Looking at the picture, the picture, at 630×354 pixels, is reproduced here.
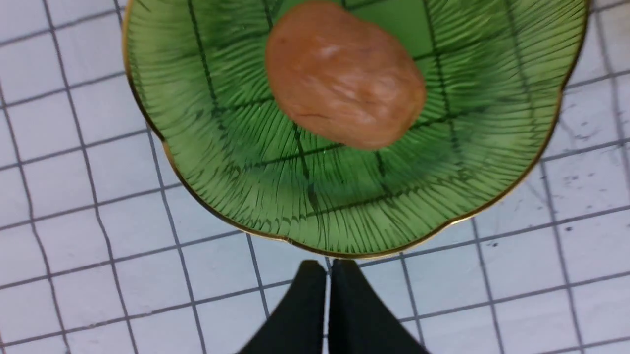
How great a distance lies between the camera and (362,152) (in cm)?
28.5

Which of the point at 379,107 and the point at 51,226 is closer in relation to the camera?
the point at 379,107

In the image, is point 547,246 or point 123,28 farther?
point 547,246

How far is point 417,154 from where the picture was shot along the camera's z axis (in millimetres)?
280

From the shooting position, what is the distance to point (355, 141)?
248 mm

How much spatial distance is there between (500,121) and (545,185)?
5.1 cm

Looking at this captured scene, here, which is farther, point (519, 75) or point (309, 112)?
point (519, 75)

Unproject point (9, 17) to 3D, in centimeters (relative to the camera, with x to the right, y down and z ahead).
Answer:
(-20.6, -10.8, 30.4)

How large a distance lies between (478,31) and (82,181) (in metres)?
0.273

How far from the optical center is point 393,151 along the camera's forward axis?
283 millimetres

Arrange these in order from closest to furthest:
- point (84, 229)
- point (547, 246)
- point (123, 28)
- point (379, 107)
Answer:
point (379, 107) → point (123, 28) → point (547, 246) → point (84, 229)

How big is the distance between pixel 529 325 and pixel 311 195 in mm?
161

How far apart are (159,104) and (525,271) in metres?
0.247

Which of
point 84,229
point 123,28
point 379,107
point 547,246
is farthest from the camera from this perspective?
point 84,229

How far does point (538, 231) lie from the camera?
27.9 cm

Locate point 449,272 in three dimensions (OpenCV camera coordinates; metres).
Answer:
(0.086, 0.061, 0.285)

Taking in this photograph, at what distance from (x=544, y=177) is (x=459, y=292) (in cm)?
8.9

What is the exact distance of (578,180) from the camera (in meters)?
0.275

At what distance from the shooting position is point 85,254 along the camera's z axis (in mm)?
307

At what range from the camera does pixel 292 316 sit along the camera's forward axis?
0.085 metres

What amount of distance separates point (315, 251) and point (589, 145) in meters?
0.180

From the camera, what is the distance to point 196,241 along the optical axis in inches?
11.78

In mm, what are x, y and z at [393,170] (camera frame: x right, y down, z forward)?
(50, -4, 283)
